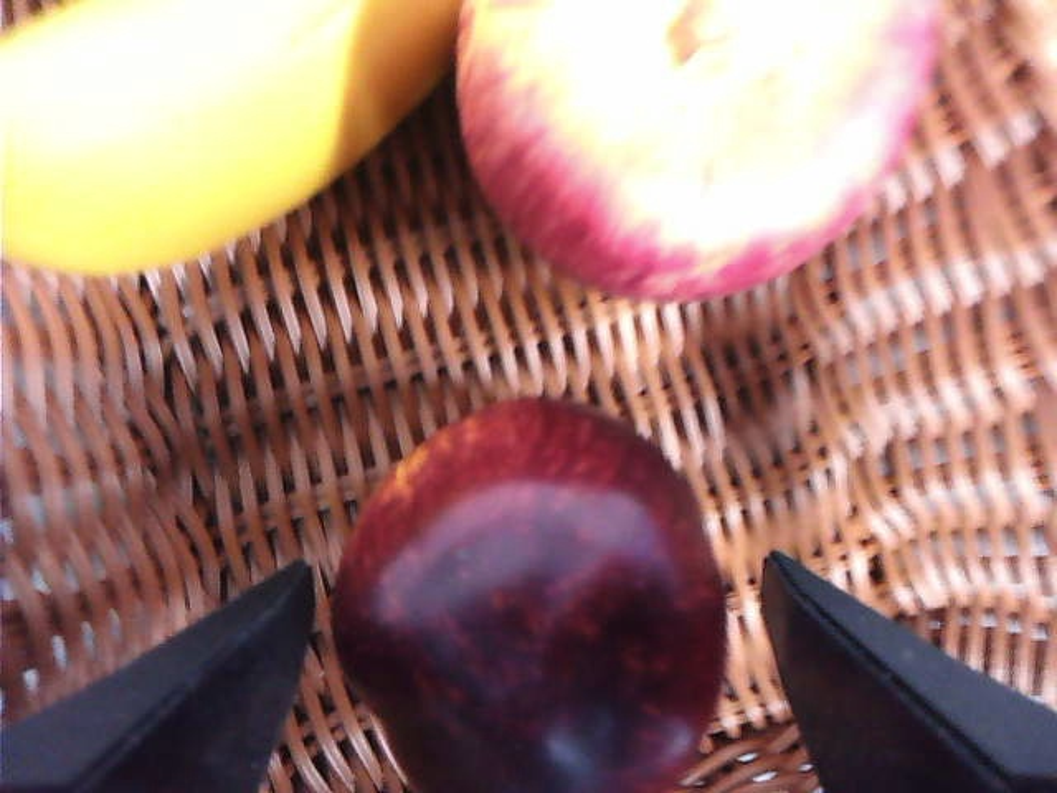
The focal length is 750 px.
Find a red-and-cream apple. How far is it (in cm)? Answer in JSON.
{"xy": [694, 132], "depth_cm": 9.9}
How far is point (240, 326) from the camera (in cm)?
15.4
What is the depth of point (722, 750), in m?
0.157
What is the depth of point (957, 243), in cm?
13.2
